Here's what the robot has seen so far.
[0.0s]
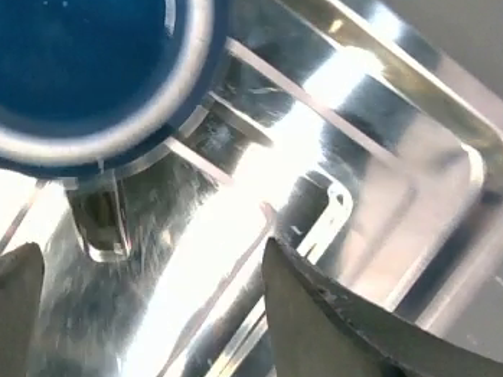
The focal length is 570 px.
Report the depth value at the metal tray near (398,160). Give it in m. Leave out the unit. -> 0.240
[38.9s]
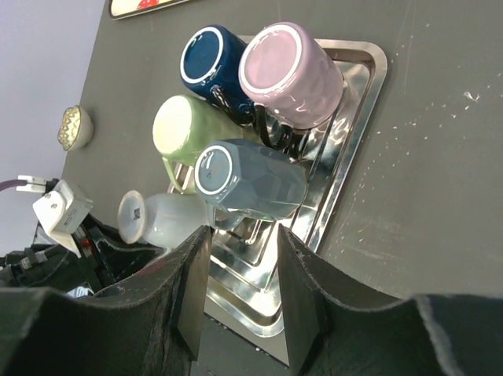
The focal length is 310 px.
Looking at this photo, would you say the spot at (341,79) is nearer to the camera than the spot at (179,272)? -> No
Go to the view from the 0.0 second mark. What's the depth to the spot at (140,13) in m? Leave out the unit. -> 0.124
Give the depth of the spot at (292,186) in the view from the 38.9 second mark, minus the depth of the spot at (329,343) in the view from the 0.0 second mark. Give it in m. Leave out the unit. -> 0.233
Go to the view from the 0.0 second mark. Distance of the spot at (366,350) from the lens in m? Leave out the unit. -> 0.085
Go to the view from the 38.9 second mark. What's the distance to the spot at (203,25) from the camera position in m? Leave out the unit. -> 0.504
